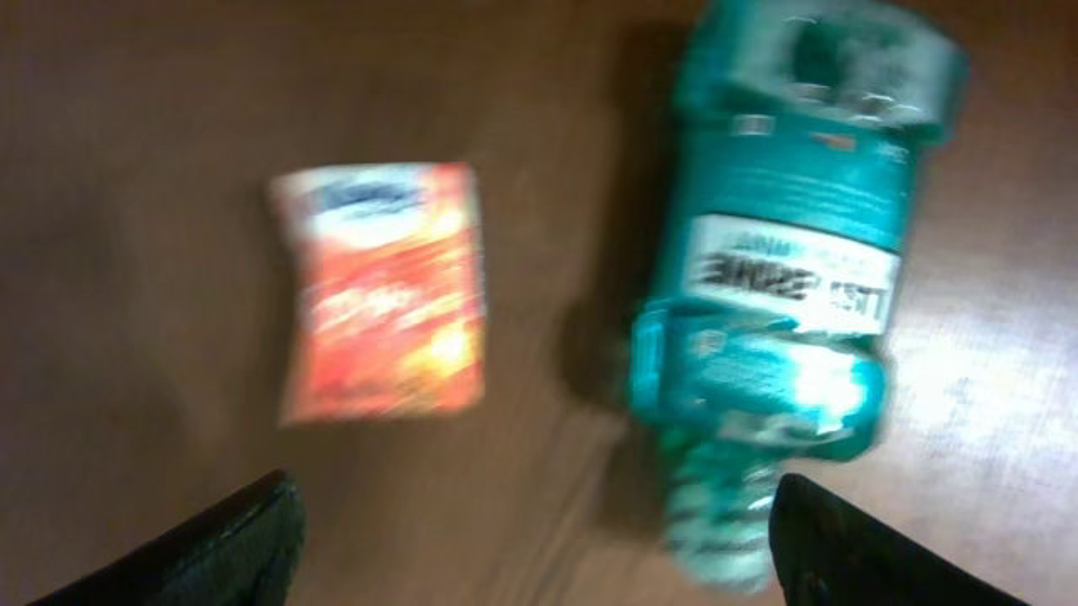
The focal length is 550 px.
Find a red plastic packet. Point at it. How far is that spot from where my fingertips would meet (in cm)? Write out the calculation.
Where the fingertips would meet: at (533, 501), depth ~ 9.5 cm
Red plastic packet: at (379, 217), depth ~ 16.6 cm
Forward = object depth - fingertip depth = 16.6 - 9.5 = 7.1 cm
Right of the fingertips ~ -4.7 cm
Down from the fingertips ~ -6.0 cm
Distance = sqrt(forward**2 + right**2 + down**2) = sqrt(7.1**2 + (-4.7)**2 + (-6.0)**2) = 10.4 cm
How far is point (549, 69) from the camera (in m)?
0.193
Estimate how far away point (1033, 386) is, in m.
0.190
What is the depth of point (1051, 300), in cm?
19.1
